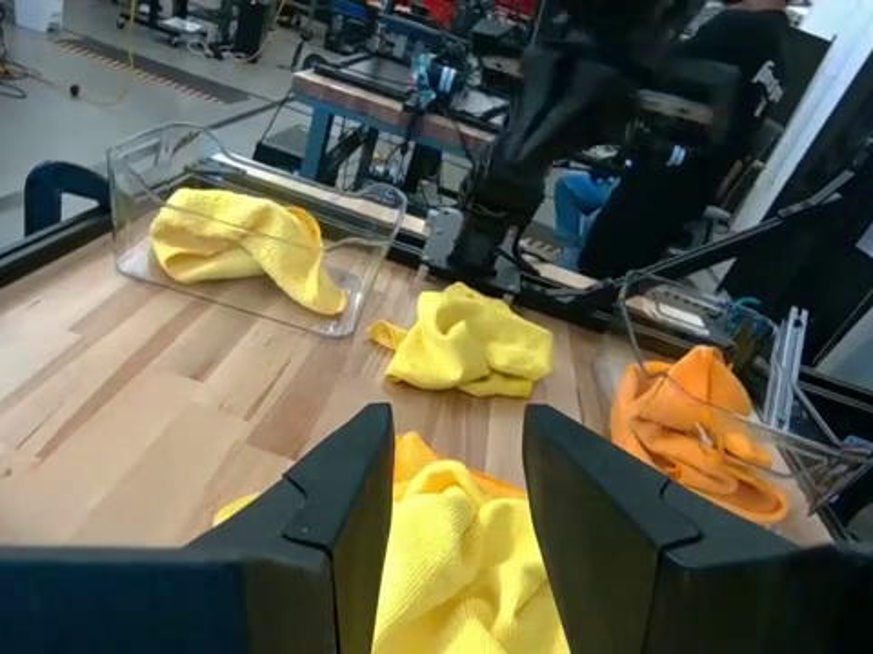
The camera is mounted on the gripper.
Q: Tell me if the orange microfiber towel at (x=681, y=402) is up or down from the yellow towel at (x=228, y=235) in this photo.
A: Down
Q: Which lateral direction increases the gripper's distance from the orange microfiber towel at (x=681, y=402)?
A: Left
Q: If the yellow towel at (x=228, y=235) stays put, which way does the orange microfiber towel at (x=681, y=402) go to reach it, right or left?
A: Left
